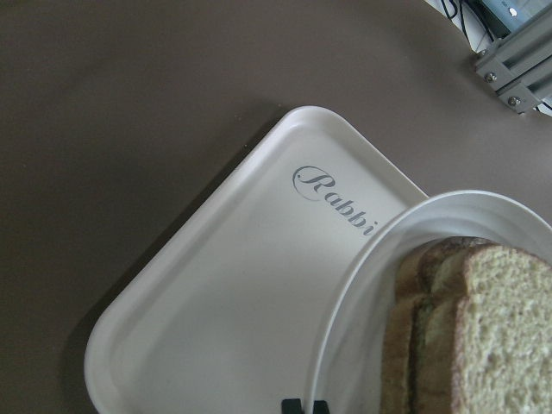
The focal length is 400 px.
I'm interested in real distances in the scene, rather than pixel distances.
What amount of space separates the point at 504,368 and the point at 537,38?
310 millimetres

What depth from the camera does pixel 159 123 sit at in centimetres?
23.8

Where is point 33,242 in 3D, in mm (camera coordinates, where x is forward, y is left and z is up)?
(192, 117, -16)

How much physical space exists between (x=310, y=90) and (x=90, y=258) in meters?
0.188

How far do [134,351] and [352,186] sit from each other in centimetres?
17.1

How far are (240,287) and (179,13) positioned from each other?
7.36 inches

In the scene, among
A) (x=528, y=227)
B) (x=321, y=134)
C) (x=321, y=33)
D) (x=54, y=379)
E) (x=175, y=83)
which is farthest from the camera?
(x=321, y=33)

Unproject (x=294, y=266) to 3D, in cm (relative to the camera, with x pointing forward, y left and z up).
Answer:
(24.2, -1.1, -3.4)

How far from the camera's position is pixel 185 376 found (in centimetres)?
19.9

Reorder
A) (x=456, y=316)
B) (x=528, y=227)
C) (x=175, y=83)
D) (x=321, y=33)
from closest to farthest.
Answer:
(x=456, y=316)
(x=528, y=227)
(x=175, y=83)
(x=321, y=33)

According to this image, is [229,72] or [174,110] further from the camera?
[229,72]

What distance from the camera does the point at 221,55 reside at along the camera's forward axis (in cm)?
27.2

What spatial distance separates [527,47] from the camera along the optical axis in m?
0.345

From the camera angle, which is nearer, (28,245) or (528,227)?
(28,245)

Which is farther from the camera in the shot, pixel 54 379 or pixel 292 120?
pixel 292 120

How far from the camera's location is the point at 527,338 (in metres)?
0.158

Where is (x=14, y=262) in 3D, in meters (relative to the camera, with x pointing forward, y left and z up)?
(0.187, 0.122, -0.025)

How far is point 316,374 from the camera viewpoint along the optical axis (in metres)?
0.175

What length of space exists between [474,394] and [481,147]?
0.268m

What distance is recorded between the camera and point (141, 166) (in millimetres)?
226

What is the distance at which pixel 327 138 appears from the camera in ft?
0.930

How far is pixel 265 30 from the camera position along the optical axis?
11.61 inches

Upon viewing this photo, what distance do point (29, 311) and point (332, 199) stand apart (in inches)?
7.14
